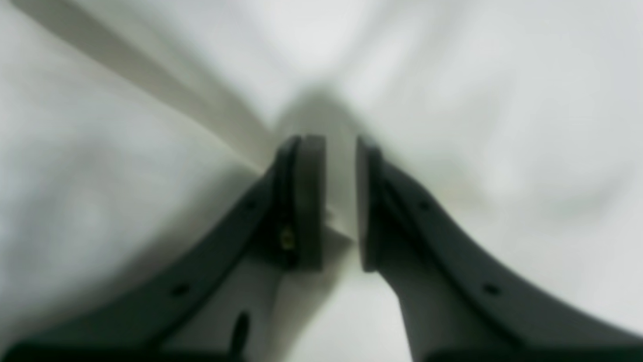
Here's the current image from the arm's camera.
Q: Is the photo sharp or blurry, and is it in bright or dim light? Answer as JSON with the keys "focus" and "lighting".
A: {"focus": "blurry", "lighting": "bright"}
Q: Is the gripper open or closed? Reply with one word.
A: Open
Q: Distance of the spot at (490, 110) from the lens, in m? Just the number.
A: 0.124
Q: Please estimate how far the spot at (490, 110) lies from pixel (401, 274). Report lengths in m. Just the number.
A: 0.081
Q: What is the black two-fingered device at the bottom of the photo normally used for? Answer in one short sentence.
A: It is used to grasp and hold objects.
Q: I'm trying to tell which is farther from the camera, pixel (170, 111) or pixel (401, 274).
A: pixel (170, 111)
Q: Guess how far pixel (299, 118) is from the lens. Report lengths in m. Just the number.
A: 0.126
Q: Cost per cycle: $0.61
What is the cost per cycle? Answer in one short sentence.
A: The cost per cycle is $0.61.
